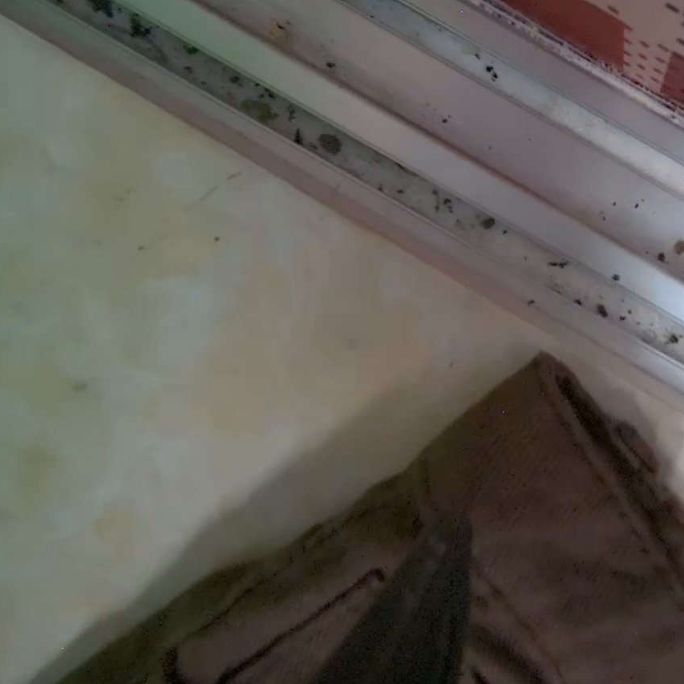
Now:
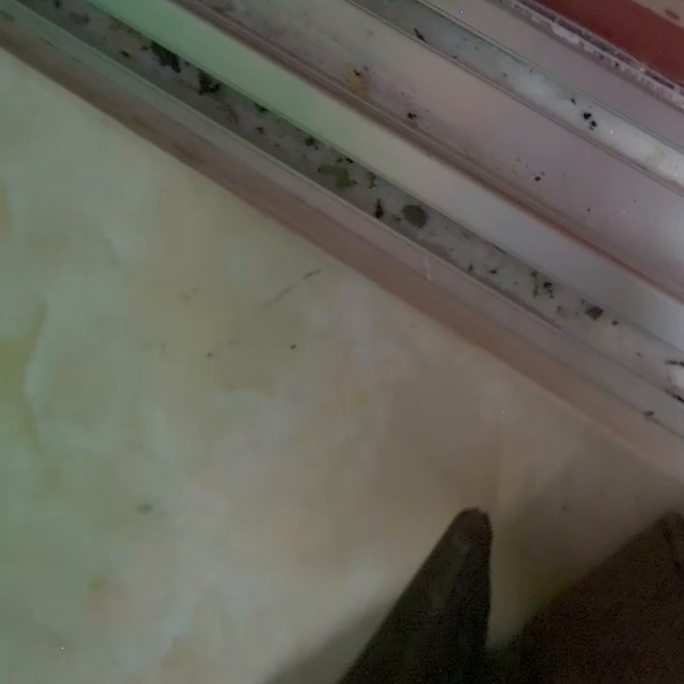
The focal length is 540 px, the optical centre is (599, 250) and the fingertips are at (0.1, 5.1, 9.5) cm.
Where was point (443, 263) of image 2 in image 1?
[355, 181]
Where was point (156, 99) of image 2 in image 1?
[90, 36]
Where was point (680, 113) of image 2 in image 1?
[570, 66]
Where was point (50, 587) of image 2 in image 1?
out of view
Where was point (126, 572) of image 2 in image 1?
[61, 445]
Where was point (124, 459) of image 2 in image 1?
[60, 344]
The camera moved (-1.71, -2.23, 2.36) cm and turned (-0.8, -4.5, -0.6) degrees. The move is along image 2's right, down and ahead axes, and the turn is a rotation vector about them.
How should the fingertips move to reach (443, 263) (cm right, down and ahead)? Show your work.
Same point in image 1: (355, 181)
Lens distortion: small
Without the rotation = (355, 181) rotated by (0.8, 4.5, 0.6) degrees = (405, 173)
Shift in y = 173 - 263 = -90 px
Pixels from centre = 173 - 250 = -77 px
Depth = (focal length · move down - pixels from centre · move ahead) / shift = (540 · (-2.23) - (-77) · 2.36) / (-90) = (-1204.2 - (-181.72)) / (-90) = -1022.48 / (-90) = 11.4 cm
Right of the camera = (x - centre x) · depth / focal length = (443 - 599) · 11.4 / 540 = -3.3 cm
Down from the camera = (y - centre y) · depth / focal length = (263 - 250) · 11.4 / 540 = 0.3 cm
Offset = (right, down, depth) - fingertips = (-3.3, 0.3, 11.4) - (0.1, 5.1, 9.5) = (-3.4, -4.8, 1.9) cm
Is that point where the fingertips would close? no
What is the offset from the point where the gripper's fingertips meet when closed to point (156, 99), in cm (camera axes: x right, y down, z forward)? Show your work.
Same point in image 1: (90, 36)
Lens distortion: small, but non-square pixels can throw off triangulation
Estimated depth ≈ 11.3 cm
Right of the camera ≈ -9.3 cm
Down from the camera ≈ -3.0 cm
Offset = (right, down, depth) - fingertips = (-9.3, -3.0, 11.3) - (0.1, 5.1, 9.5) = (-9.4, -8.1, 1.8) cm
Is that point where the fingertips would close? no
